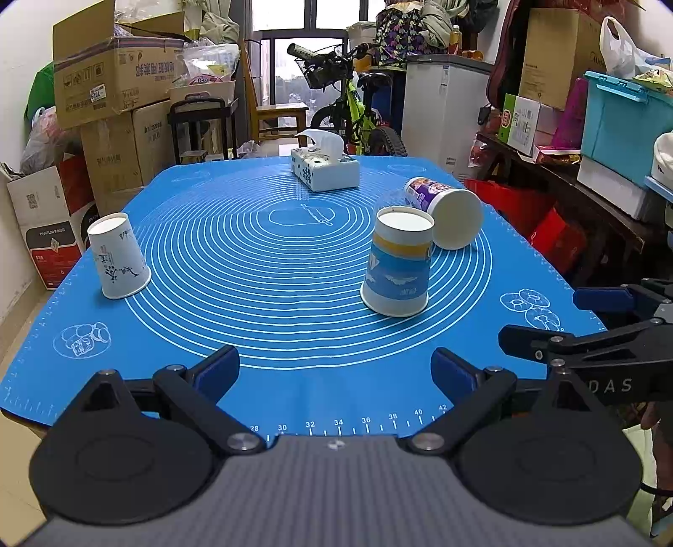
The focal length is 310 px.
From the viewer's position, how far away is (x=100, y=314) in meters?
0.26

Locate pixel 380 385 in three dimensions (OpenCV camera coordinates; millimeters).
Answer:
(33, 82, 225)

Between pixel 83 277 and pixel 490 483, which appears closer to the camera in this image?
pixel 490 483

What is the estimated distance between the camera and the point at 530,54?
2.622 feet

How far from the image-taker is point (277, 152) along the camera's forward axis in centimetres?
235.2

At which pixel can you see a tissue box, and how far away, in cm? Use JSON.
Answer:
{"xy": [326, 168], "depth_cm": 50.1}

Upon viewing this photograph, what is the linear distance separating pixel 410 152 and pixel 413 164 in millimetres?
1250

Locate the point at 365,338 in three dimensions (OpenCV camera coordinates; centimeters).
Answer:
(2.5, 5.4, 26.4)

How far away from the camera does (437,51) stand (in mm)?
1572

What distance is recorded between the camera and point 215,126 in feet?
4.60

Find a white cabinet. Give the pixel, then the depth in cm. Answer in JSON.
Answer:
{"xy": [441, 109], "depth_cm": 132.1}

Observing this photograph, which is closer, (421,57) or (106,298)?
(106,298)

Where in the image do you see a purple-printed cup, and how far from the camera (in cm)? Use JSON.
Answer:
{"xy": [446, 213], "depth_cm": 35.7}

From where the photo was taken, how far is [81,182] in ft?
2.51

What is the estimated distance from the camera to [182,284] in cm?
31.3

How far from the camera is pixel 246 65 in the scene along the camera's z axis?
1.54 metres

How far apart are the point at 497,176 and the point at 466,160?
0.27 meters

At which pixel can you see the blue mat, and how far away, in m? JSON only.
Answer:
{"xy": [260, 269], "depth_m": 0.339}

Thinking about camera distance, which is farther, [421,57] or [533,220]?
[421,57]

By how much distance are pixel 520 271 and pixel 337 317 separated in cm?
25.0

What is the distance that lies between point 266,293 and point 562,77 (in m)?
1.15

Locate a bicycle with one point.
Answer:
[357, 109]

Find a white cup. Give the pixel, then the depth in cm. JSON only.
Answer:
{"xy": [117, 256], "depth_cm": 26.7}
